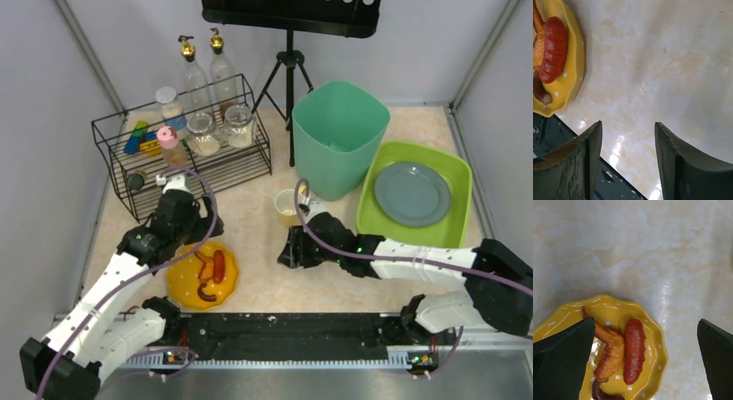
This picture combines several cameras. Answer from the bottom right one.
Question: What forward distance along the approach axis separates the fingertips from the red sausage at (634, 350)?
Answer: approximately 25mm

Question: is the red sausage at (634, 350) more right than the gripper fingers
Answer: no

